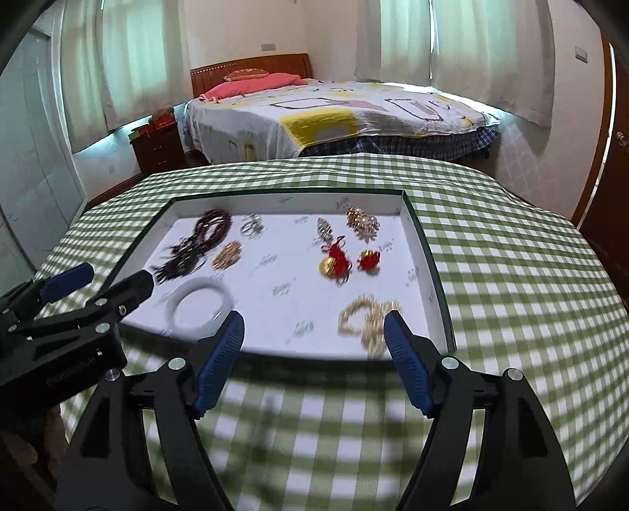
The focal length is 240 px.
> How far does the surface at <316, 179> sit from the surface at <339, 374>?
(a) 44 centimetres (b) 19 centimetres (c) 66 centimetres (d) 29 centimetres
d
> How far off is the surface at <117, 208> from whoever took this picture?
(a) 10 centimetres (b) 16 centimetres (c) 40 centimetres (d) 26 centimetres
c
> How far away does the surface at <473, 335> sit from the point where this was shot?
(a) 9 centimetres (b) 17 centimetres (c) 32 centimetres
b
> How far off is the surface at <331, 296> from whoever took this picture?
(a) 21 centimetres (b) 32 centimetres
a
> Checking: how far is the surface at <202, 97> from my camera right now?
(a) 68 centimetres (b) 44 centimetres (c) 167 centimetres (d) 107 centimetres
c
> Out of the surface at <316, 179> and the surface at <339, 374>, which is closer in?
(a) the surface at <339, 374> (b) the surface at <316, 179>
a
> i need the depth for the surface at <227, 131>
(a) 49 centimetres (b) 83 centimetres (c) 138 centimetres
b
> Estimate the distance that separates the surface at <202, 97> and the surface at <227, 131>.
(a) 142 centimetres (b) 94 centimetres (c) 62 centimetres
a
